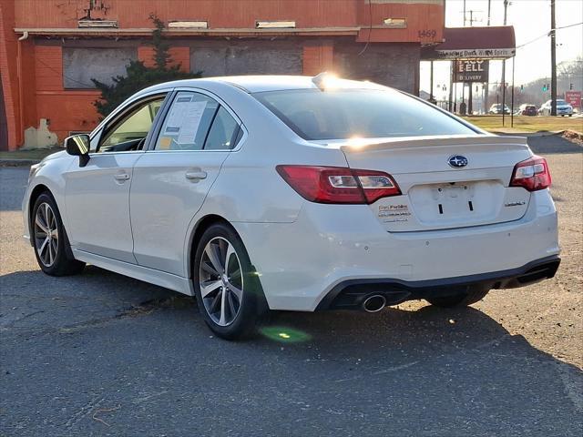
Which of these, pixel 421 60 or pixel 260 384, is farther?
pixel 421 60

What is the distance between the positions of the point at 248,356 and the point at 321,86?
197cm

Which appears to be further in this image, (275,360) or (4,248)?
(4,248)

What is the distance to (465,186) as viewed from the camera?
4.24m

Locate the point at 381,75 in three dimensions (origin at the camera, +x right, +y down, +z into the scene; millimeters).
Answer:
(3392, -5424, 28297)

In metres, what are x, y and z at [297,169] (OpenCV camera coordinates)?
(0.03, -0.27, 4.11)

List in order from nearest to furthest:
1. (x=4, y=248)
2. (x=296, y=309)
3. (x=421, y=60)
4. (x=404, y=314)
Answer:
(x=296, y=309) → (x=404, y=314) → (x=4, y=248) → (x=421, y=60)

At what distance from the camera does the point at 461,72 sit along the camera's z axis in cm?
4712

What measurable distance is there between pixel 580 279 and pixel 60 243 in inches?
171

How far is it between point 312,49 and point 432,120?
71.7ft

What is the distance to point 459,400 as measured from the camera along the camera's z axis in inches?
146

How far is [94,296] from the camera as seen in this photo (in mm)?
5875

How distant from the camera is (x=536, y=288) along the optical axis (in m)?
5.90

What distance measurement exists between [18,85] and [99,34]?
10.8 feet

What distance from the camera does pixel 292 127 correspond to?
4.45 m

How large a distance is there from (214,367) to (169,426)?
2.55 ft

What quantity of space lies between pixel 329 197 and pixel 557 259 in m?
1.58

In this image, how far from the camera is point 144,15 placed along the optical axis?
25.7 meters

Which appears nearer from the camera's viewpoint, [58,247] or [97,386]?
[97,386]

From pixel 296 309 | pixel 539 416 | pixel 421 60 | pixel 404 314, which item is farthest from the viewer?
pixel 421 60

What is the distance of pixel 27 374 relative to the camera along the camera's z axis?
13.6 ft

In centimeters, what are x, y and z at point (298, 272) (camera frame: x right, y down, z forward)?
(4, 30, 409)

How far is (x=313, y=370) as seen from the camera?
4133 millimetres
